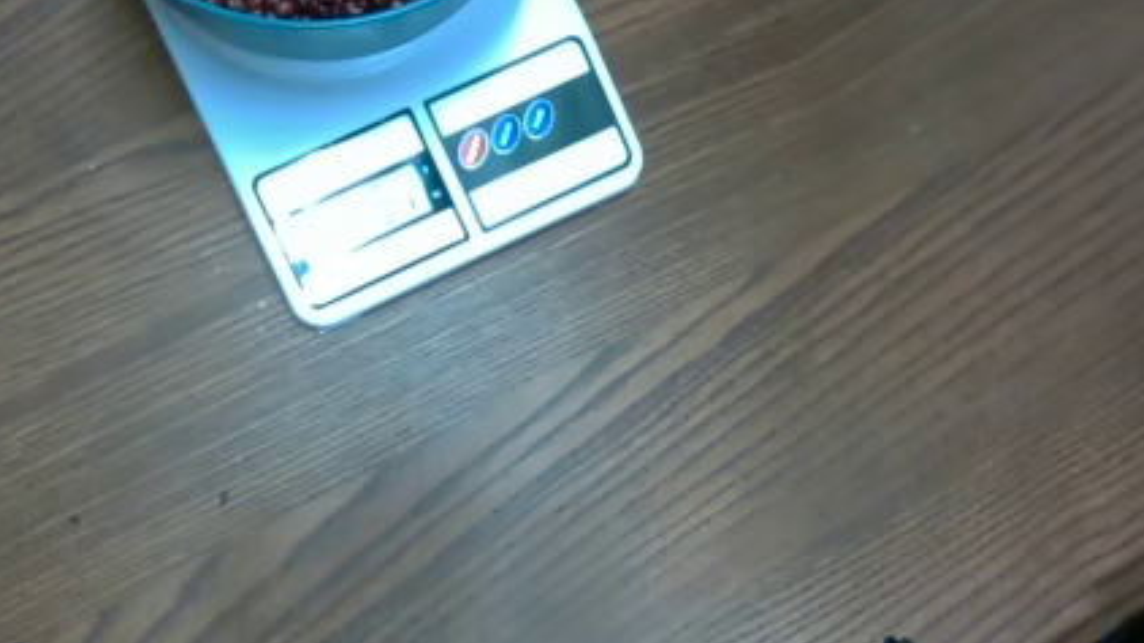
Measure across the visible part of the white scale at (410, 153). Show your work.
Physical size: about 15.0 cm
Edge pixels: (225, 165), (572, 3)
Size in the image = sqrt((572 - 225)^2 + (165 - 3)^2) = 383 px
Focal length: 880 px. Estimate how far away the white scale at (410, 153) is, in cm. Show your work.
Depth = focal length * physical size / size in the image = 880 * 15.0 / 383 = 34.5 cm
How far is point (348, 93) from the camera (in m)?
0.338
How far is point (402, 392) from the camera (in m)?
0.353
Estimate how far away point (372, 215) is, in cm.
34.0
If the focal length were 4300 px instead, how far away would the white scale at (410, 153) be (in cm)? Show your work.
Depth = focal length * physical size / size in the image = 4300 * 15.0 / 383 = 168.4 cm
